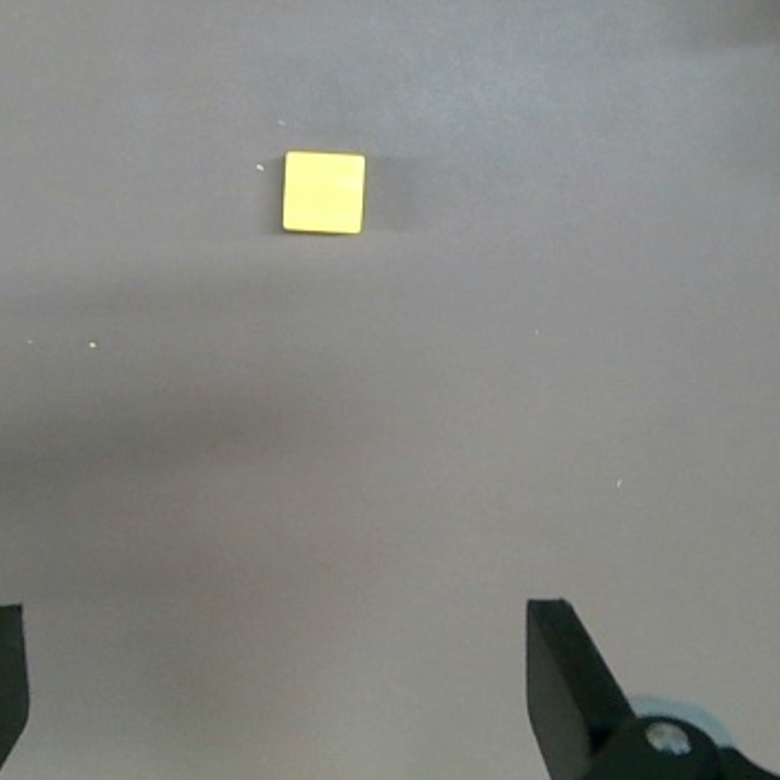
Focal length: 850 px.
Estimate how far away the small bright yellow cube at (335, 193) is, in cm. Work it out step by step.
Actual size ≈ 5.0 cm
Edges: (284, 193), (363, 193)
Size in the image = 363 - 284 = 79 px
Distance = focal length · actual size / size in the image = 850 · 5.0 / 79 = 53.8 cm
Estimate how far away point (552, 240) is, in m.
0.586
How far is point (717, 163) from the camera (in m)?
0.575
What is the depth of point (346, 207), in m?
0.537
